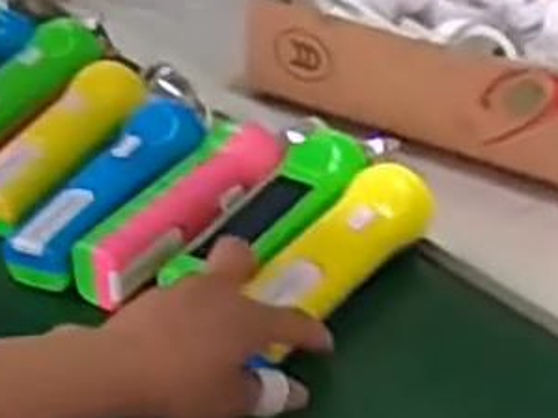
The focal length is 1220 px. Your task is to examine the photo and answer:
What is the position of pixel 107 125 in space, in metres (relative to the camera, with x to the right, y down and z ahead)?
(-0.107, -0.052, 0.758)

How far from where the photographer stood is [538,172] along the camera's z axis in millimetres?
769

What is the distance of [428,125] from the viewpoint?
791mm

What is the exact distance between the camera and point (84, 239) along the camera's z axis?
0.646 meters

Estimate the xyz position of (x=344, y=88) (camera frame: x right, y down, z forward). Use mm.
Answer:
(43, -80, 819)

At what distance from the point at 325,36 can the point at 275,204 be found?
15.9 centimetres

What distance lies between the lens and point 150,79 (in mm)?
795

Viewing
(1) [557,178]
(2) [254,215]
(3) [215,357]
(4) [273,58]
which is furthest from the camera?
(4) [273,58]

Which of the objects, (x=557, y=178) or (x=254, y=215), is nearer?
(x=254, y=215)

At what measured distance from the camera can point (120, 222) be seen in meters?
0.651

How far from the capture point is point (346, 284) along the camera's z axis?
2.114 feet

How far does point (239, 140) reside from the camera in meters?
0.721

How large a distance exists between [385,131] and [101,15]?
0.288 metres

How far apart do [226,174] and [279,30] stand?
16.2 centimetres

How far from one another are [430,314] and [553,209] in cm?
11.1

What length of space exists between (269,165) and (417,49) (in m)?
0.126

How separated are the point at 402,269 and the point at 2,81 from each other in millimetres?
292

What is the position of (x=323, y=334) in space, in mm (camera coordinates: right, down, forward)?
(23, 63, 611)

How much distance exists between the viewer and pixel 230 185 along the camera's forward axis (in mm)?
707

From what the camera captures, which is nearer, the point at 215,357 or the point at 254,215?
the point at 215,357

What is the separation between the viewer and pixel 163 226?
67.3 cm

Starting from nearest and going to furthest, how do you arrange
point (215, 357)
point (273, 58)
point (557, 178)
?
point (215, 357), point (557, 178), point (273, 58)

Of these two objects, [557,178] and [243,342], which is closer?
[243,342]
